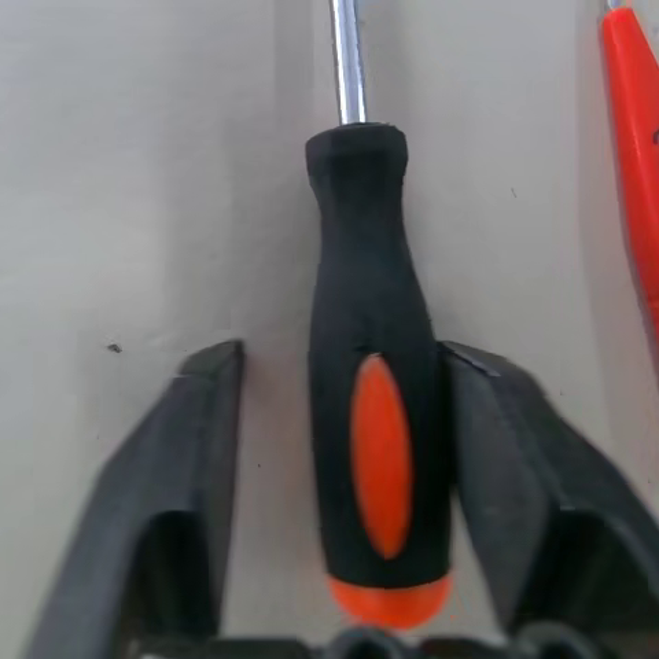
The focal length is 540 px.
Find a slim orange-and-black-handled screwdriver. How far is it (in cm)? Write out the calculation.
Location: (379, 453)
Edge pixels: (312, 319), (425, 308)
Apparent size = sqrt((425 - 312)**2 + (319 - 308)**2) = 114 px
True size ~ 1.9 cm
Depth = focal length * true size / apparent size = 540 * 1.9 / 114 = 9.0 cm
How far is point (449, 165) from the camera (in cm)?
11.0
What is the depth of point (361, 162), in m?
0.09
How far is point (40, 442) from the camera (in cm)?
9.8
